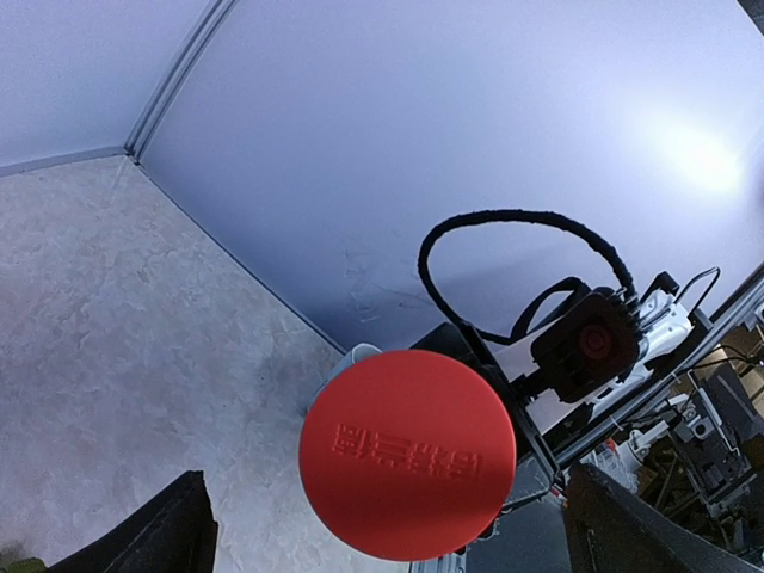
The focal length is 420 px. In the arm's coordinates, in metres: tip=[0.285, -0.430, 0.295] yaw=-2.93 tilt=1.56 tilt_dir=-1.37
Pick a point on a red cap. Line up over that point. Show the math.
Red cap: at (407, 454)
Spot straight below the gripper: (388, 495)
Offset right in the picture ≈ -0.006 m (measured parallel to the ground, though from here the point appears right of the landing spot)
Offset up in the picture ≈ 0.001 m
Picture right, in the arm's axes = (cos(yaw), sin(yaw)) = (cos(-2.93), sin(-2.93)) = (-0.978, -0.210)
Picture up, in the arm's axes = (-sin(yaw), cos(yaw)) = (0.210, -0.978)
Move = offset right · picture right + offset up · picture up = -0.006 · (-0.978, -0.210) + 0.001 · (0.210, -0.978) = (0.006, 0.000) m
Goal = tip + move = (0.285, -0.430) + (0.006, 0.000) = (0.291, -0.430) m
Distance to move = √(0.006² + 0.000²) = 0.006 m
Lined up already (within 0.02 m)? 0.006 < 0.02, so yes
